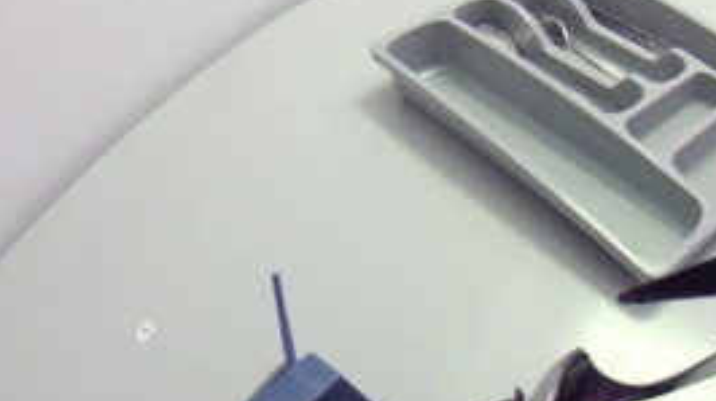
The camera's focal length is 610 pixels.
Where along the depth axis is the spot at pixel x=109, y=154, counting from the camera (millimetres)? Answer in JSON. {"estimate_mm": 692}
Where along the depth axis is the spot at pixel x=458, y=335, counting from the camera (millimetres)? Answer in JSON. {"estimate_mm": 425}
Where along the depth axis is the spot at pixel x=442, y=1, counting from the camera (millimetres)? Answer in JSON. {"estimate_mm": 738}
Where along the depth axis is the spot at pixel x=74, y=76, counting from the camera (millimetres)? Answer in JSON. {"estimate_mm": 649}
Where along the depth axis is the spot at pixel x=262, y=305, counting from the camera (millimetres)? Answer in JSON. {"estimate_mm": 488}
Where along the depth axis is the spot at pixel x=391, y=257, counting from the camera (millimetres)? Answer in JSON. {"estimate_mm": 487}
